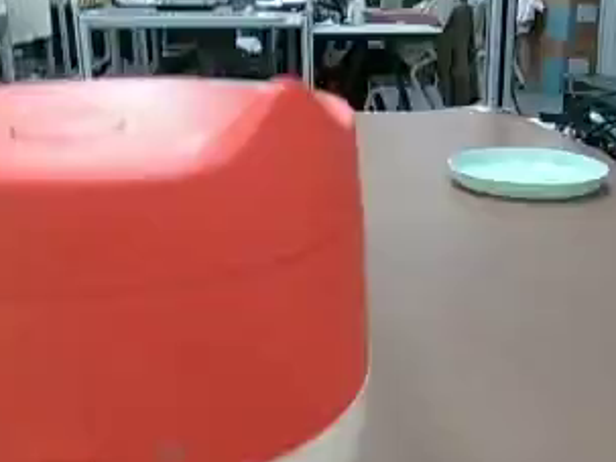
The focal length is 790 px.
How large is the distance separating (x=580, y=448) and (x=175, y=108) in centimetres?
25.9

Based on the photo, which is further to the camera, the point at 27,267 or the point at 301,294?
the point at 301,294

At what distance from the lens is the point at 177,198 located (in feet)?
0.640

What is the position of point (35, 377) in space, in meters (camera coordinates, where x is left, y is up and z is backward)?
(0.068, -0.037, -0.202)

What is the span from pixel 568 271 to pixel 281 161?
0.453 metres

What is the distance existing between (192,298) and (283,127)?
5.1 centimetres

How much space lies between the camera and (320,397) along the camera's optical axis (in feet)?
0.788

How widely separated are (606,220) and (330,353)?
570mm

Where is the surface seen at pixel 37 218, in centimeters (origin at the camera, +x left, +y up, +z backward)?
(6.3, 0.3, -19.0)

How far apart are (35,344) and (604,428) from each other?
301mm

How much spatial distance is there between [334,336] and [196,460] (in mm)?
56

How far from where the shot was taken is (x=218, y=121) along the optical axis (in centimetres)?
21.4

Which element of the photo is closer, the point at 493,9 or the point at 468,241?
the point at 468,241

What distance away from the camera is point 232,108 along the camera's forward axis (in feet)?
0.692

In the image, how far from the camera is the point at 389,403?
0.425 metres

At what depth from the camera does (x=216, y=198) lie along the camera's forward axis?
0.655 feet

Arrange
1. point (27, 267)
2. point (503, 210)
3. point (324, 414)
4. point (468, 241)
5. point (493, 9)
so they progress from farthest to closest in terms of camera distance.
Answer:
point (493, 9)
point (503, 210)
point (468, 241)
point (324, 414)
point (27, 267)

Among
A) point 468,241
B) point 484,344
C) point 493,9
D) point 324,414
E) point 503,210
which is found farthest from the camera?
point 493,9

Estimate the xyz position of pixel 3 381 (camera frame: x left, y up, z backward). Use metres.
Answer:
(0.077, -0.038, -0.203)

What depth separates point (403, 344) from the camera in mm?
495

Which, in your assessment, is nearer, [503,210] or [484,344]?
[484,344]

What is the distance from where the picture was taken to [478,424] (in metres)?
0.400

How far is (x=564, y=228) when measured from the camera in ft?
2.338
